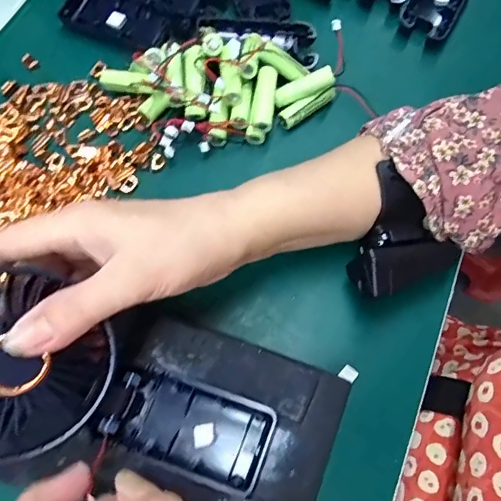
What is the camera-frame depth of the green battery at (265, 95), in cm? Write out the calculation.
Opposite edges: (271, 66), (260, 130)
True size across the line of sight: about 4.9 cm
Size in pixels = sqrt((271 - 260)^2 + (130 - 66)^2) = 65 px
Focal length: about 450 px
Distance from the camera = focal length * true size / size in pixels = 450 * 4.9 / 65 = 33.9 cm
